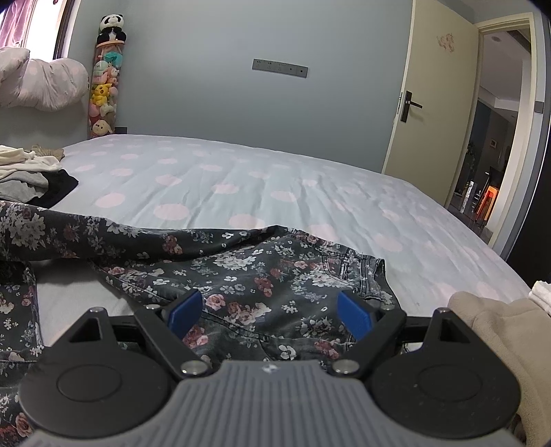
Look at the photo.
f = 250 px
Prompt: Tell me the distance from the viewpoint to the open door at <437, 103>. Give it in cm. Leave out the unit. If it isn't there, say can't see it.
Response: 156.4

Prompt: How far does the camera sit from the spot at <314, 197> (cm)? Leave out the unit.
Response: 63.1

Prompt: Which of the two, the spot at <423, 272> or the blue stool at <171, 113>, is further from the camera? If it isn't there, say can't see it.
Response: can't see it

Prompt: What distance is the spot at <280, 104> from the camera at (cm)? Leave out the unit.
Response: 178.4

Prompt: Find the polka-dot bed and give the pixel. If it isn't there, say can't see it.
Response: <275, 185>

